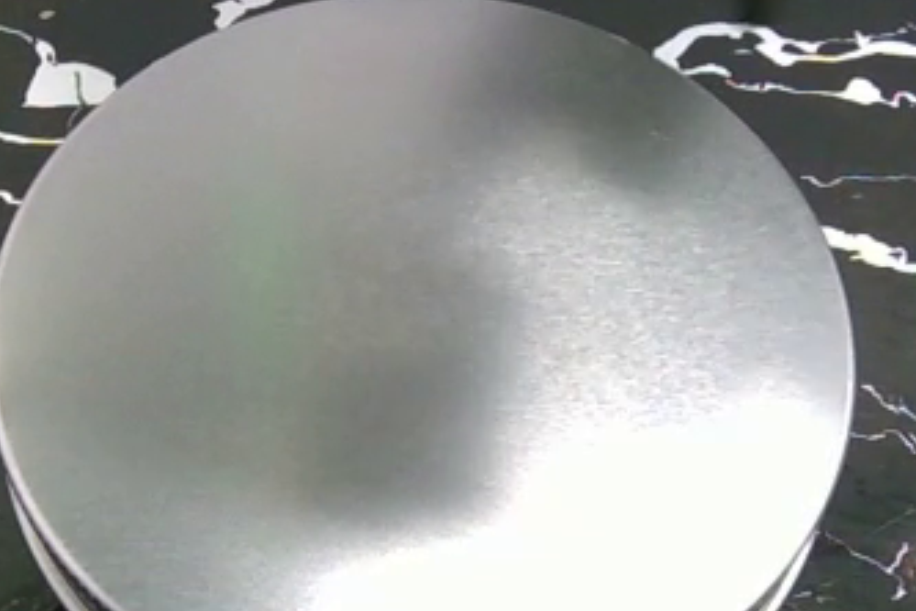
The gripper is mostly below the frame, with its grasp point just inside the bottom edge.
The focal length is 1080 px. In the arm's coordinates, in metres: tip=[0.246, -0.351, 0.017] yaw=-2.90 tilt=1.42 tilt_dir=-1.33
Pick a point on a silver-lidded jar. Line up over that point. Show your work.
Silver-lidded jar: at (419, 331)
Spot straight below the gripper: (419, 592)
Gap right in the picture ≈ 0.002 m
Gap up in the picture ≈ -0.001 m
Picture right, in the arm's axes = (cos(yaw), sin(yaw)) = (cos(-2.90), sin(-2.90)) = (-0.971, -0.239)
Picture up, in the arm's axes = (-sin(yaw), cos(yaw)) = (0.239, -0.971)
Move = gap right × picture right + gap up × picture up = 0.002 × (-0.971, -0.239) + (-0.001) × (0.239, -0.971) = (-0.002, 0.000) m
New position = tip + move = (0.246, -0.351) + (-0.002, 0.000) = (0.244, -0.351) m
Length of the move = √((-0.002)² + 0.000²) = 0.002 m
Lined up before the move (within 0.02 m)? 0.002 < 0.02, so yes
